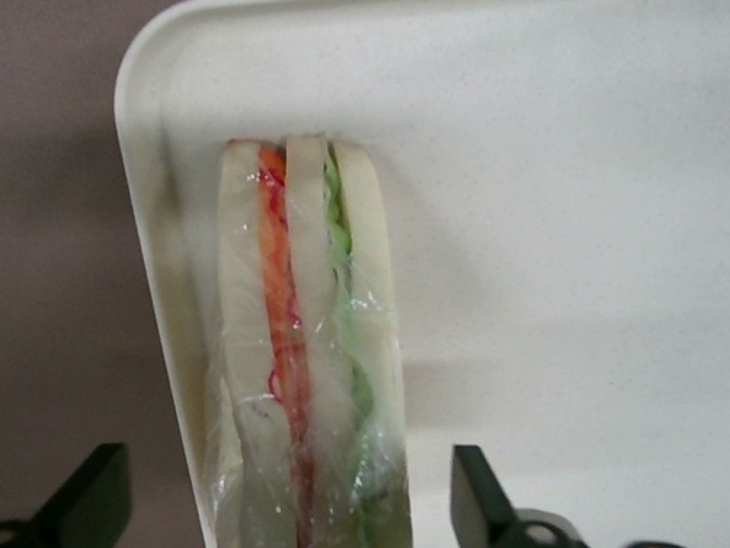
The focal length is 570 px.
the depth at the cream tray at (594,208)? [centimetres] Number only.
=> 19.8
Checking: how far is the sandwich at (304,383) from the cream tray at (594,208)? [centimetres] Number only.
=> 11.9
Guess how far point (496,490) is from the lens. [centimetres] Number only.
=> 12.4
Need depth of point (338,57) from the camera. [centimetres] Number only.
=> 18.0
